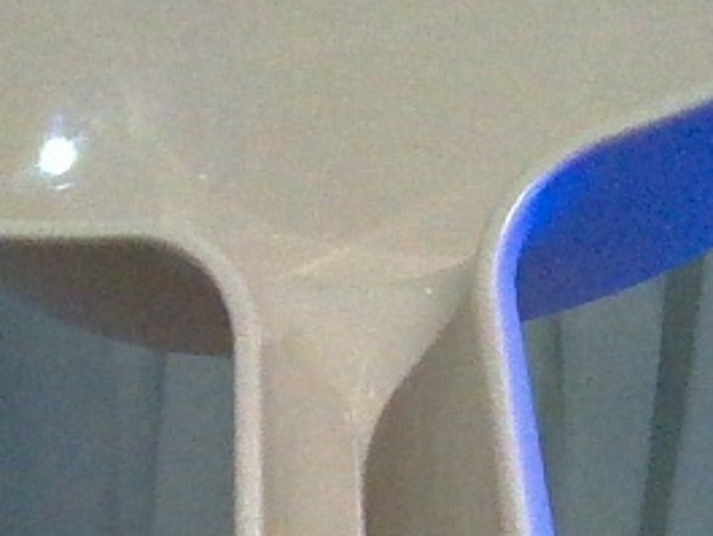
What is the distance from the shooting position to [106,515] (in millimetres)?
688

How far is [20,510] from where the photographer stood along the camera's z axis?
2.199ft

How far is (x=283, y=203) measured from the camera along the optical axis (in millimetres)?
192

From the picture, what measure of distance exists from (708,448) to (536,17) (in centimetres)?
56.8

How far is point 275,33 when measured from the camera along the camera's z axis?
0.209 metres

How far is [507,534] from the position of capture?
8.2 cm

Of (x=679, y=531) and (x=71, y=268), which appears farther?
(x=679, y=531)

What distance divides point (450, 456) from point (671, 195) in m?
0.041

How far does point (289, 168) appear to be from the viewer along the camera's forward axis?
0.195m

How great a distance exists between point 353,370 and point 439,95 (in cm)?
9.3

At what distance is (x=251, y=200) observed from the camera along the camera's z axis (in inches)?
7.65

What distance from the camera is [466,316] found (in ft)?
0.314

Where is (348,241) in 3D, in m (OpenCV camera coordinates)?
(-0.002, -0.004, 0.184)

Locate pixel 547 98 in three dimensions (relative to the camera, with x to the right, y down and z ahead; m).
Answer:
(0.032, -0.028, 0.188)

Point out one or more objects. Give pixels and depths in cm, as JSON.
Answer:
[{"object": "pinkish-beige dustpan", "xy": [353, 44], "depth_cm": 20.3}]

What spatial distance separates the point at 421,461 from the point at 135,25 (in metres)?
0.145

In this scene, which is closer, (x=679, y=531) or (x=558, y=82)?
(x=558, y=82)
